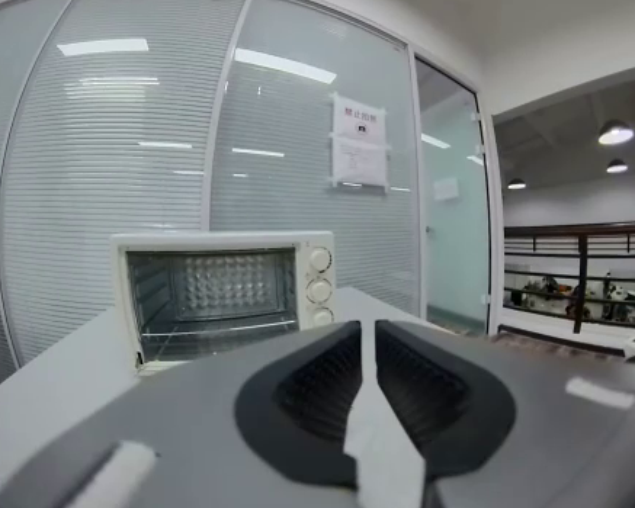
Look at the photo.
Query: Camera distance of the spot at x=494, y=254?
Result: 150.0 cm
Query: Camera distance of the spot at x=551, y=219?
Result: 295.9 cm
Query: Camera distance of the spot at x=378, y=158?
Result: 103.1 cm
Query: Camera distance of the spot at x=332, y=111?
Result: 93.1 cm
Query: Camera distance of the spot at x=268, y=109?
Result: 84.2 cm
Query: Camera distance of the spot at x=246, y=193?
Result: 86.4 cm
